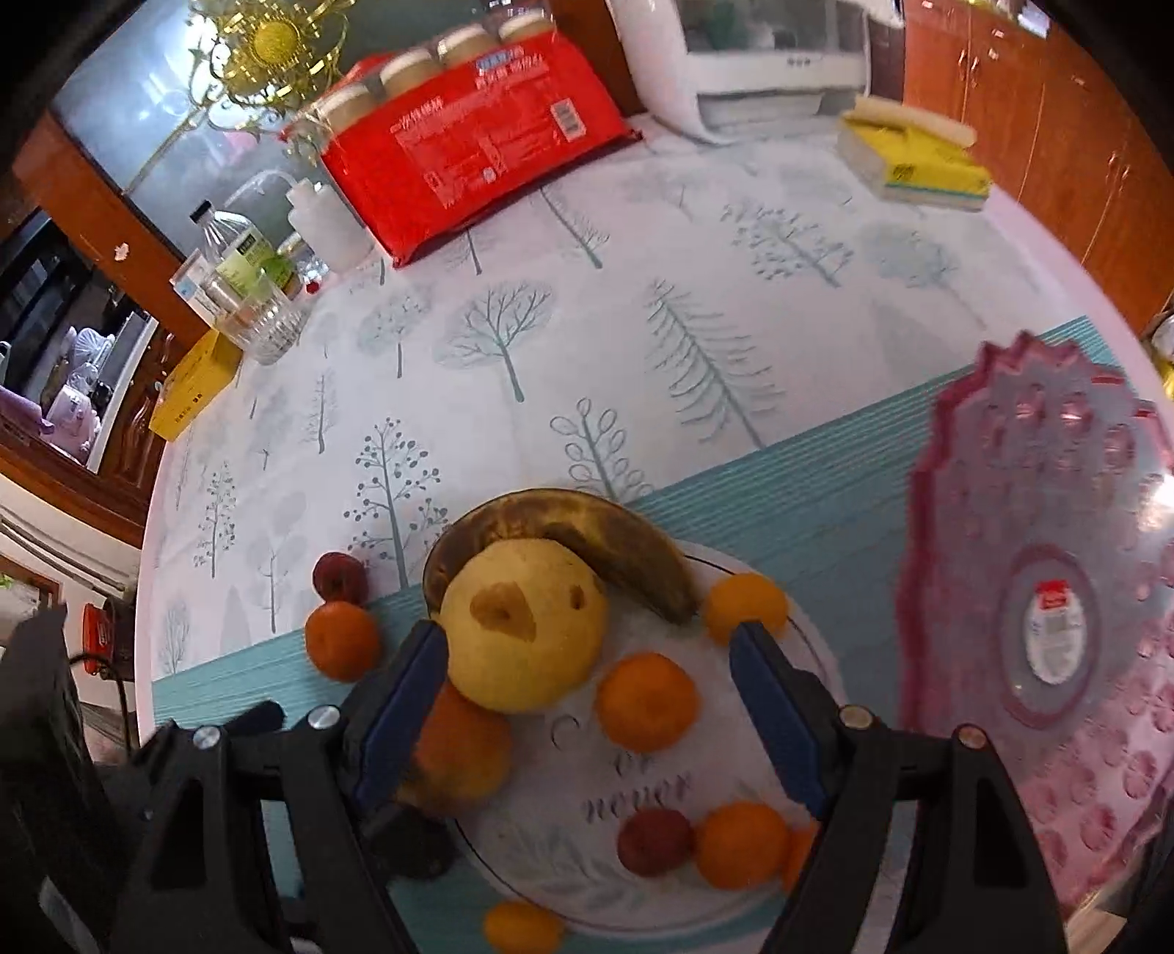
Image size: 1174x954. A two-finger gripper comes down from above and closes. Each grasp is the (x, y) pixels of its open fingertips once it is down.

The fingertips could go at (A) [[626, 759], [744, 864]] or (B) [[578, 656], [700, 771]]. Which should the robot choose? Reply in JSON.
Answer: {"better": "B", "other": "finger_hits_object"}

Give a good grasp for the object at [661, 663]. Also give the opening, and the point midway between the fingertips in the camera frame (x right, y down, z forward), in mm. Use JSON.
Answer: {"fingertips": [[617, 640], [682, 763]], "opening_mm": 62, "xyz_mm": [26, 83, 175]}

